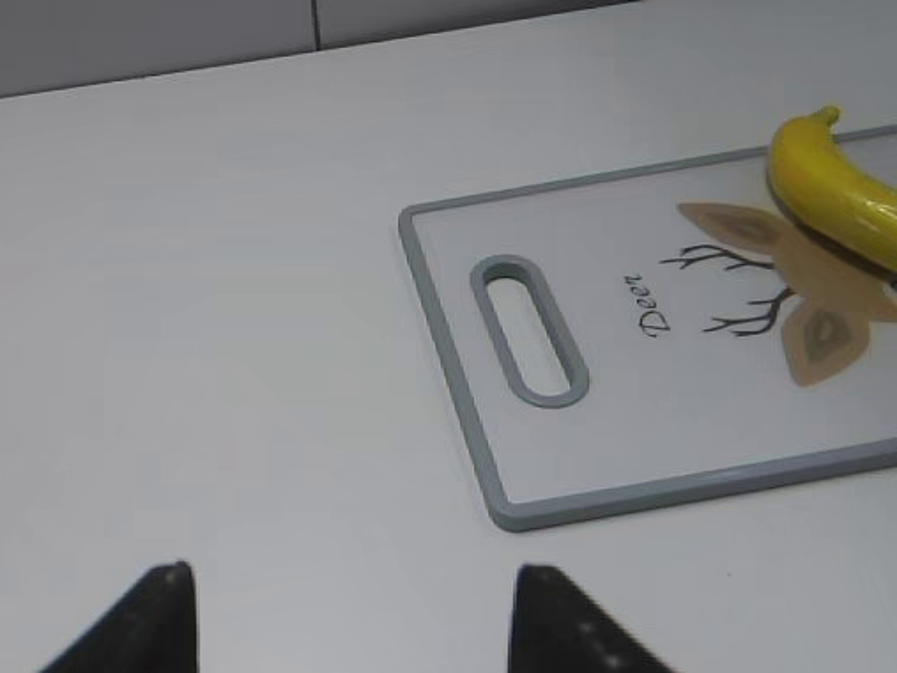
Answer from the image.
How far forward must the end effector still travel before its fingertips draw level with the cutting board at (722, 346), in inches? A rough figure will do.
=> 12 in
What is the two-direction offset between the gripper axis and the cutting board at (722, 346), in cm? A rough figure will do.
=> Right 19 cm and down 6 cm
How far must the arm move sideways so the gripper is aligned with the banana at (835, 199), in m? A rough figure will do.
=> Right 0.26 m
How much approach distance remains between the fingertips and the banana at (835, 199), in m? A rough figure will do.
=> 0.36 m
